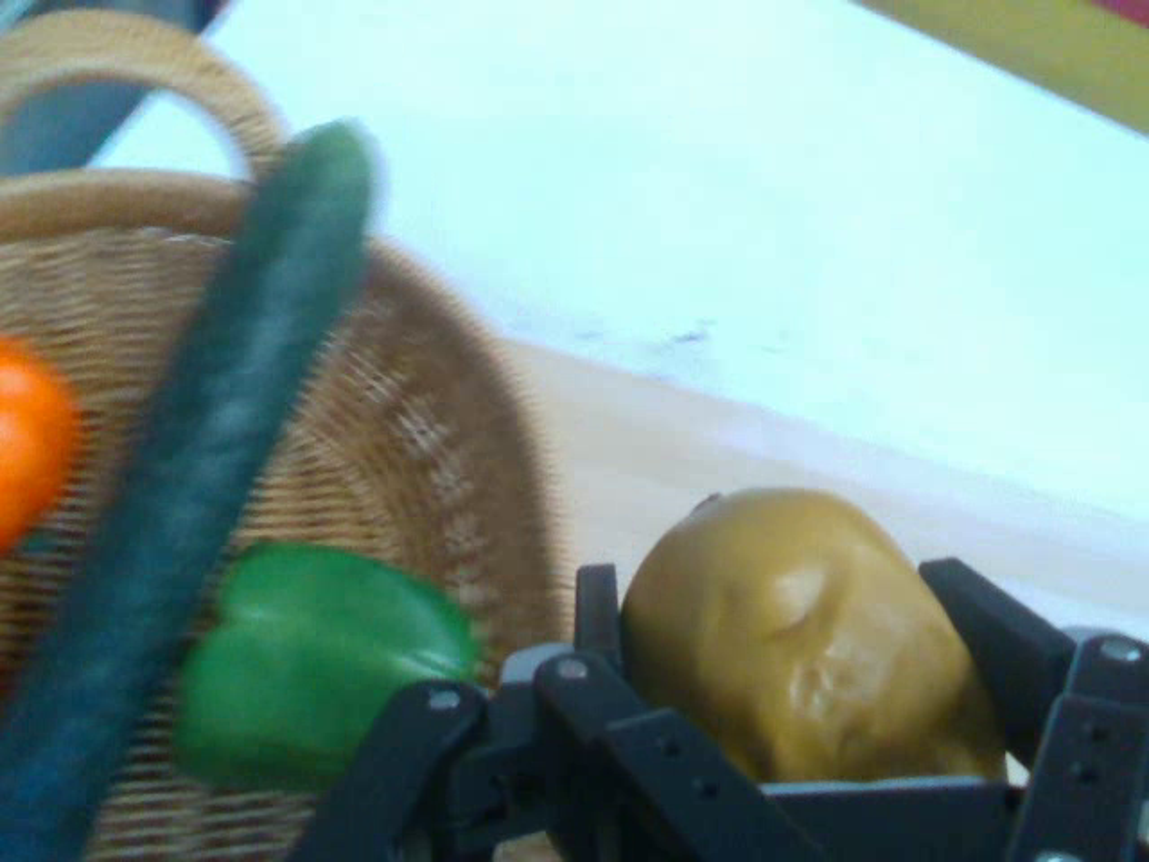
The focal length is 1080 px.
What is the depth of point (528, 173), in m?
0.480
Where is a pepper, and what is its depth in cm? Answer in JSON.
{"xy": [315, 658], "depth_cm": 30.3}
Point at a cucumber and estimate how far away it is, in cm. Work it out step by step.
Position in the image: (198, 466)
Opposite edges: (125, 469), (238, 523)
Size in pixels = √((238 - 125)² + (523 - 469)²) = 125 px
Actual size ≈ 3.3 cm
Distance from the camera = focal length · actual size / size in pixels = 1080 · 3.3 / 125 = 28.5 cm
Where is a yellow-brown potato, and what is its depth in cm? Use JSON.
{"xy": [810, 640], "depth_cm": 14.3}
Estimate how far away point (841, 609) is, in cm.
14.6
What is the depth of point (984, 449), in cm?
49.5
